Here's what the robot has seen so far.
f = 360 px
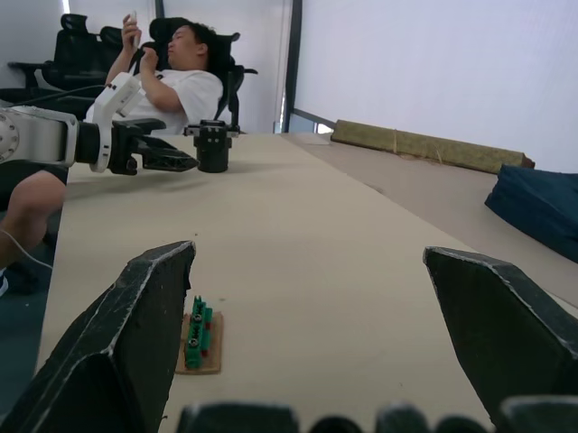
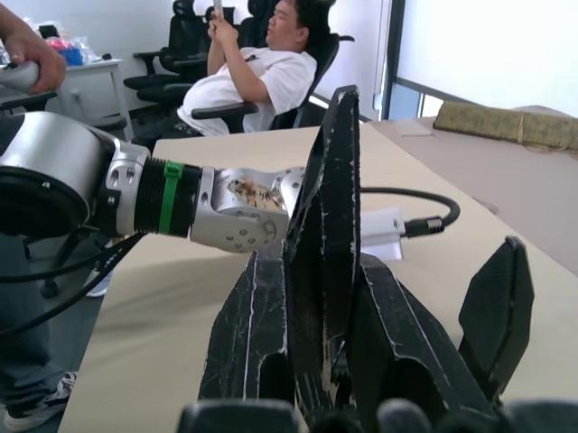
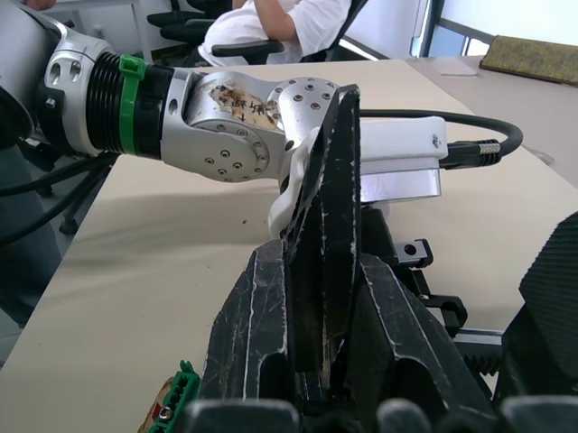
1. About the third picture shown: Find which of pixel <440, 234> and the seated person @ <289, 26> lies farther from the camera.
The seated person @ <289, 26>
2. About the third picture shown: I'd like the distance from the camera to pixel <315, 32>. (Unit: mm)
1163mm
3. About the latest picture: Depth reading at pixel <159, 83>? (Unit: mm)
194mm
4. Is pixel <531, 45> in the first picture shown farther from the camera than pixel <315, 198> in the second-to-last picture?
Yes
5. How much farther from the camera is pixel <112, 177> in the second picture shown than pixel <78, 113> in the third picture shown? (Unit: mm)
46mm
